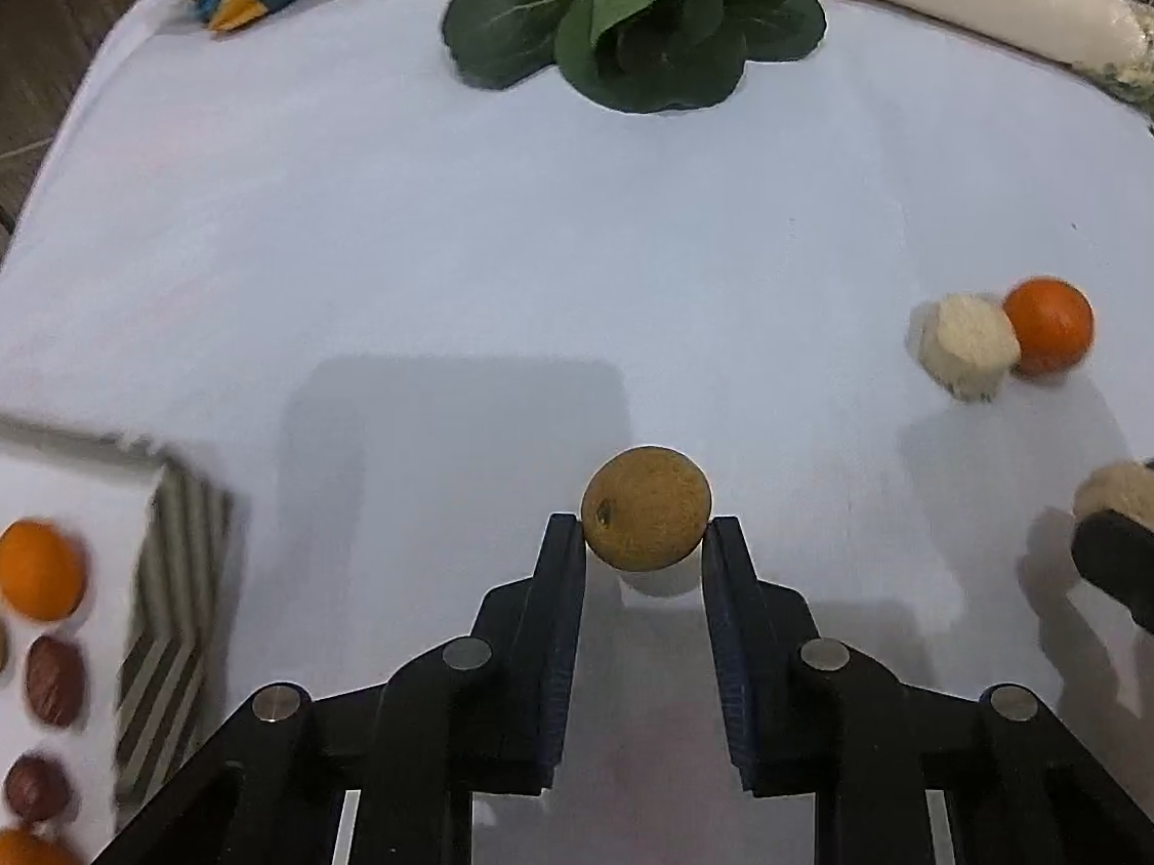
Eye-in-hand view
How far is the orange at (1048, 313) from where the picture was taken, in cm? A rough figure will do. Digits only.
16
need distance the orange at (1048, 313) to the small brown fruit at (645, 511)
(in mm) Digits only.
138
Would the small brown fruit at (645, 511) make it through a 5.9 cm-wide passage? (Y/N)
Y
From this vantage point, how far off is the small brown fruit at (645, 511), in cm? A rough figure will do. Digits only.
11
